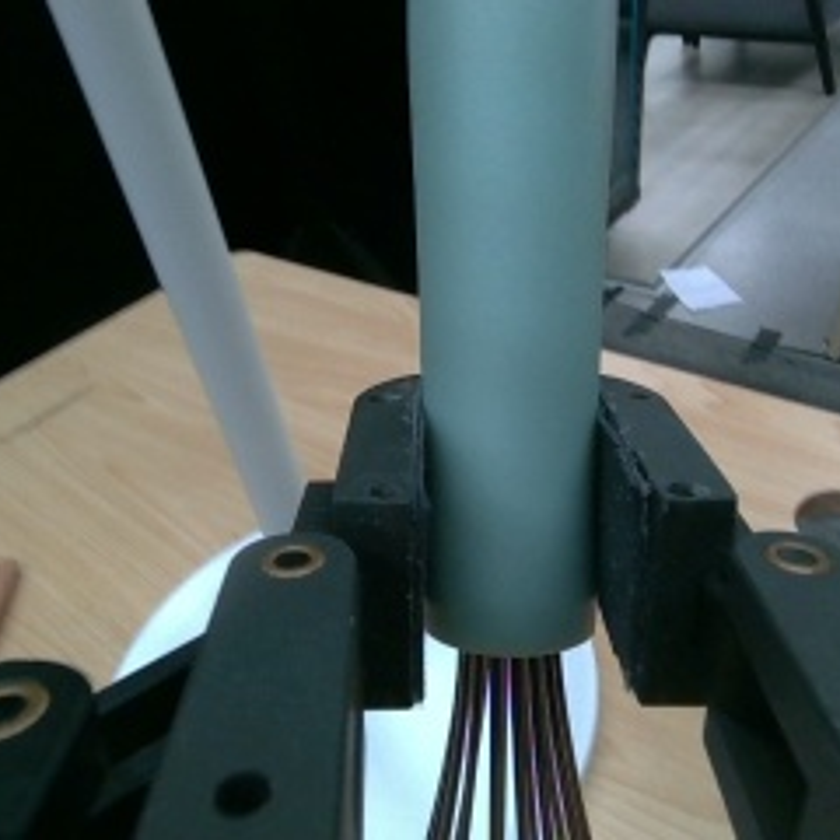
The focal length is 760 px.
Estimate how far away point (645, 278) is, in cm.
190.5
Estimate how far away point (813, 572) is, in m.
0.069
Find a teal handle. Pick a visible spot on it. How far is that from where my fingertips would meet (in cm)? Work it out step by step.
Where the fingertips would meet: at (520, 464), depth ≈ 11.2 cm
Teal handle: at (505, 316), depth ≈ 8.7 cm
Ahead = object depth − fingertip depth = 8.7 − 11.2 = -2.5 cm
Right of the fingertips ≈ -0.4 cm
Down from the fingertips ≈ -1.8 cm
Straight-line distance = √(ahead² + right² + down²) = √((-2.5)² + (-0.4)² + (-1.8)²) = 3.1 cm
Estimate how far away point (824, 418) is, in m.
0.436
